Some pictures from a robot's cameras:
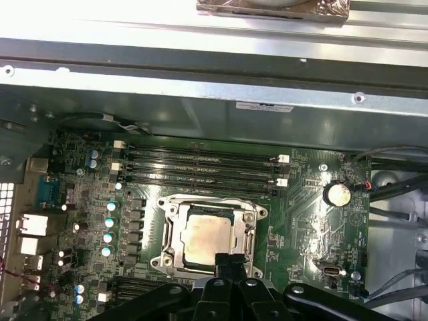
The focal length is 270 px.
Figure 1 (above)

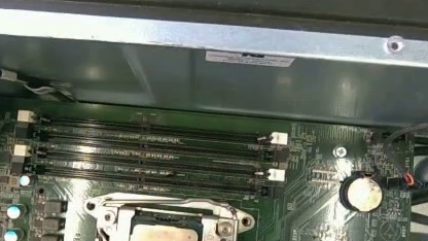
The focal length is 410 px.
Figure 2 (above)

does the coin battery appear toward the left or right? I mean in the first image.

Right

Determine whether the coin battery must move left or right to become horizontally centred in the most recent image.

Left

